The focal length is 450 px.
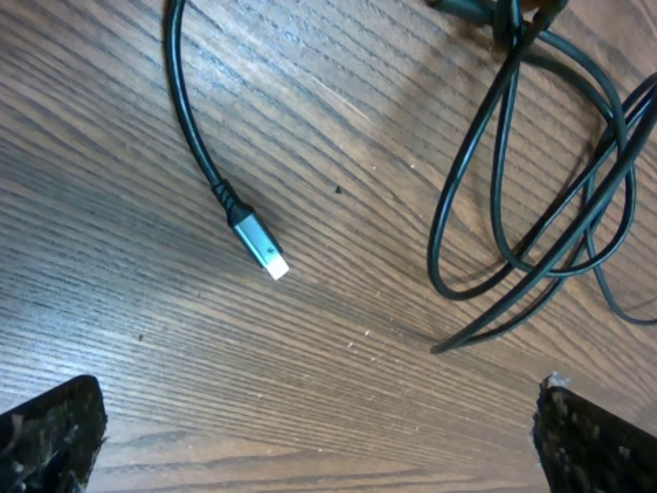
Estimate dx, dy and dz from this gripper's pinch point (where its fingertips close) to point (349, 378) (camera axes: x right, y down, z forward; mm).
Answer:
(13, 37, 144)

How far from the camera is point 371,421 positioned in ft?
0.857

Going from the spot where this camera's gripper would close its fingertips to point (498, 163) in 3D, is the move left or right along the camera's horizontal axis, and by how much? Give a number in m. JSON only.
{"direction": "right", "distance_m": 0.081}

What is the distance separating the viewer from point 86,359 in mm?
173

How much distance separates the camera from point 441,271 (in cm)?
23.3

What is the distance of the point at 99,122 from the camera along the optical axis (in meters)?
0.141

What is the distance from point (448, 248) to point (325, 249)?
0.070m

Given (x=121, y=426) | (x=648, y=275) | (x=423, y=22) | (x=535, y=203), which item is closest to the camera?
(x=423, y=22)

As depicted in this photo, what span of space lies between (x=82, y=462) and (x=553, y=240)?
0.834ft

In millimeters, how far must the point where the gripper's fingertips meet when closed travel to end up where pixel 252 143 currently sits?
103

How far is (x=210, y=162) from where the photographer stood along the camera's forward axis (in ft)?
0.515

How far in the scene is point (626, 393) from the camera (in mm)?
393

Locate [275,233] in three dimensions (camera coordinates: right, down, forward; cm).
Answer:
(-2.2, -0.5, 18.4)

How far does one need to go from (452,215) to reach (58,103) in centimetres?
16.9

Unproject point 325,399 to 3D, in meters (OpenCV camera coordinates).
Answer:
(-0.002, 0.082, 0.237)

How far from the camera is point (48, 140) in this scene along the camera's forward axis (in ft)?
0.451

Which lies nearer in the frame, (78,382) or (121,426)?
(78,382)

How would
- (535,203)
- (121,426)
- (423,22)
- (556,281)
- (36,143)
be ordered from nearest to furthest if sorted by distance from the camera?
1. (36,143)
2. (423,22)
3. (121,426)
4. (535,203)
5. (556,281)

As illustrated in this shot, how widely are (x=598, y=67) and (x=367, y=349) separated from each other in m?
0.177

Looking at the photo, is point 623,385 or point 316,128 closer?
point 316,128

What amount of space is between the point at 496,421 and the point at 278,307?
0.695 feet

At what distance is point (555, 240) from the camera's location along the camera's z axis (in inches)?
10.24

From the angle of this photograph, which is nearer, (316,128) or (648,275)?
(316,128)

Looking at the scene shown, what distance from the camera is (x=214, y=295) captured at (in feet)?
0.604

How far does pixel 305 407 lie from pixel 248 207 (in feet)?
0.400

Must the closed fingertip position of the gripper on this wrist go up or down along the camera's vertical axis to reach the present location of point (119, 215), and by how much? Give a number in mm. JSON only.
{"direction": "up", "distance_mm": 45}

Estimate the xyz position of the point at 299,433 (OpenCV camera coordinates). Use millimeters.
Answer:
(-16, 101, 241)
